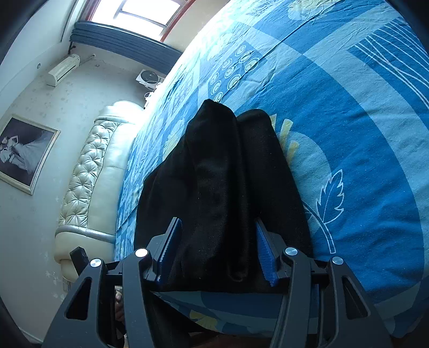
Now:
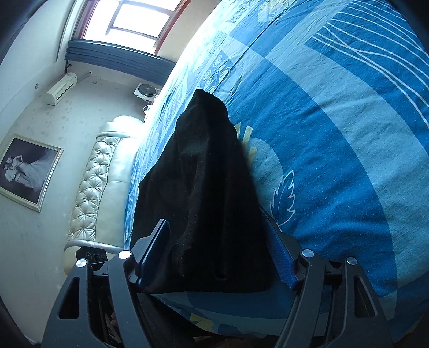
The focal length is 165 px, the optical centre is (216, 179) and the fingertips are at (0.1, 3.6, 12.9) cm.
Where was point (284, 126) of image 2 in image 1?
[331, 125]
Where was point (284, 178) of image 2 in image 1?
[333, 177]
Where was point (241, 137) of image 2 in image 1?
[277, 130]
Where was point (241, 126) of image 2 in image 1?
[278, 118]
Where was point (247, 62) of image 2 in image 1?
[281, 55]
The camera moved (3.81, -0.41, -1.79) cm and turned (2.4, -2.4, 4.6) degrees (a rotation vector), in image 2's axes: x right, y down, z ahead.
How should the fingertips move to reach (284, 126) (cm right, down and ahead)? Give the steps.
Match in image 1: (331, 125)
Lens distortion: too large to triangulate
Estimated depth ≈ 11.9 cm
Right of the camera ≈ 5.4 cm
Down from the camera ≈ -4.3 cm
Offset = (right, down, depth) - fingertips = (5.4, -4.3, 11.9) - (0.1, 3.6, 12.9) = (5.3, -7.9, -1.0) cm
Between the fingers? no
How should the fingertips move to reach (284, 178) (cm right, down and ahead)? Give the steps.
Match in image 1: (333, 177)
Lens distortion: too large to triangulate
Estimated depth ≈ 11.1 cm
Right of the camera ≈ 4.9 cm
Down from the camera ≈ -0.1 cm
Offset = (right, down, depth) - fingertips = (4.9, -0.1, 11.1) - (0.1, 3.6, 12.9) = (4.8, -3.7, -1.8) cm
Between the fingers? no
